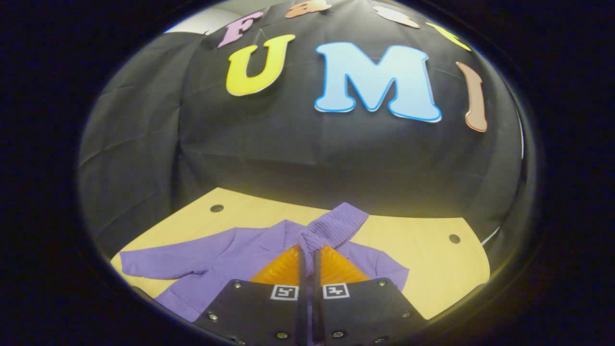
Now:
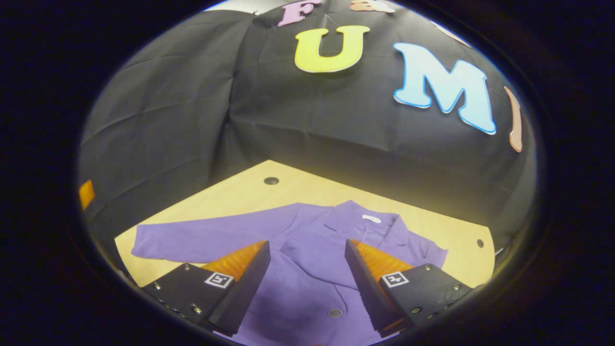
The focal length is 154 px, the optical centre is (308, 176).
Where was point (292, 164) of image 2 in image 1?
[237, 188]
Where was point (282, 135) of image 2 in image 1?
[223, 161]
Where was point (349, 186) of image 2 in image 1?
[290, 203]
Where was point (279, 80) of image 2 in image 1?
[214, 108]
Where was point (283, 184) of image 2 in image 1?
[227, 210]
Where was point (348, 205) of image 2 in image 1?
[283, 225]
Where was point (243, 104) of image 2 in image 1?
[190, 133]
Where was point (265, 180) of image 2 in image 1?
[211, 209]
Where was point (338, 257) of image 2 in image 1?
hidden
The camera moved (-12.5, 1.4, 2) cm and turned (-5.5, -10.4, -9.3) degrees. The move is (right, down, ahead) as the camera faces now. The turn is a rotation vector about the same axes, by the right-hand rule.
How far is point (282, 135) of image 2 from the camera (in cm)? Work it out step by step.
In image 1: (223, 161)
Lens distortion: too large to triangulate
Depth ~ 60.9 cm
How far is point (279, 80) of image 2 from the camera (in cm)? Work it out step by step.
In image 1: (214, 108)
Lens distortion: too large to triangulate
Depth ~ 52.2 cm
